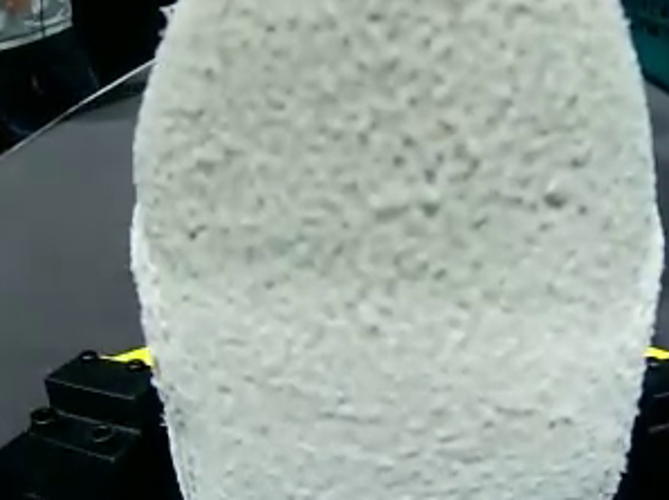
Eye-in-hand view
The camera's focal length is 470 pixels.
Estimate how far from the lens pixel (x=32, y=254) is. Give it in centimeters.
Approximately 22.0cm.
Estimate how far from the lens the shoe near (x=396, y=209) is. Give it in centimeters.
Approximately 4.8cm.
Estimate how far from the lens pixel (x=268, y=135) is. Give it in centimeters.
Approximately 4.9cm.
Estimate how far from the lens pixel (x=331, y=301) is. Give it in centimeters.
Approximately 5.0cm.
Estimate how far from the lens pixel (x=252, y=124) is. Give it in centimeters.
Approximately 4.9cm.
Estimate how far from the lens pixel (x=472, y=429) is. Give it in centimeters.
Approximately 5.0cm.
